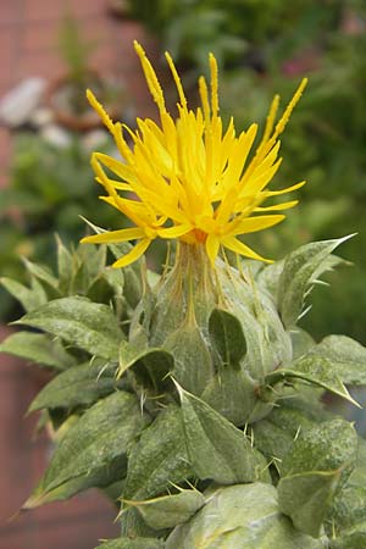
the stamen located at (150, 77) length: 1.0 centimetres
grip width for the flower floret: 2.8 centimetres
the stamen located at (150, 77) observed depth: 17.2 centimetres
